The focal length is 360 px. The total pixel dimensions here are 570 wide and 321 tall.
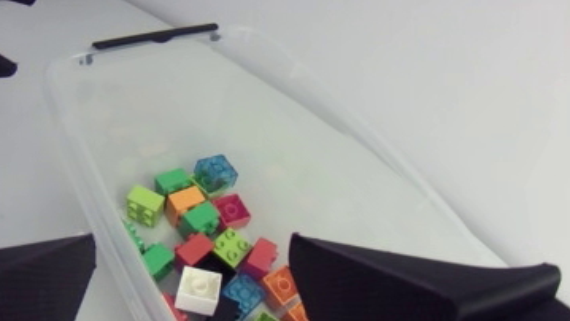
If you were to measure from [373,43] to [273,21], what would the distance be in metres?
0.160

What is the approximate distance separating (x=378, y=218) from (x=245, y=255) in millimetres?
133

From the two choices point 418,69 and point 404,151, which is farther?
point 404,151

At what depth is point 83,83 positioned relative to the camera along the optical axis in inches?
8.47

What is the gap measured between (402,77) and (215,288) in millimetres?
359

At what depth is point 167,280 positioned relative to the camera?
29.0 centimetres

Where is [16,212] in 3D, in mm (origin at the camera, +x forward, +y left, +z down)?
(288, 265, 56)

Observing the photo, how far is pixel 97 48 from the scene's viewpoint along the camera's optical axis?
220mm

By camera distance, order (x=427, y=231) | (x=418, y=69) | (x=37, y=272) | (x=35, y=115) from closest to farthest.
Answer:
(x=37, y=272)
(x=427, y=231)
(x=35, y=115)
(x=418, y=69)

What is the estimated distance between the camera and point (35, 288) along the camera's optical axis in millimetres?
61

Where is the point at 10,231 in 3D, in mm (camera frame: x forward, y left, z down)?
(272, 261, 73)

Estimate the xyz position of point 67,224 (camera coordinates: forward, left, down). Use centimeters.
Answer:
(30.3, 20.9, 6.6)

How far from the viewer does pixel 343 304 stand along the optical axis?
82 mm

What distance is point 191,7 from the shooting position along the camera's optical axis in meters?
0.587

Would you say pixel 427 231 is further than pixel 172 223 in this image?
No

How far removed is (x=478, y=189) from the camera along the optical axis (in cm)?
47.7

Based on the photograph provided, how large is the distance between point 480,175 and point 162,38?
17.57 inches

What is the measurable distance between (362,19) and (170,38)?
11.68 inches

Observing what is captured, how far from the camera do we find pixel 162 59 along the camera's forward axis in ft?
0.863

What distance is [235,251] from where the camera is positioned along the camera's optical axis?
319 mm

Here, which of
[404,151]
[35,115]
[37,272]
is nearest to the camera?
[37,272]

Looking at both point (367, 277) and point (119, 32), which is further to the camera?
point (119, 32)

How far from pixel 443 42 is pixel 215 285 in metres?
0.383
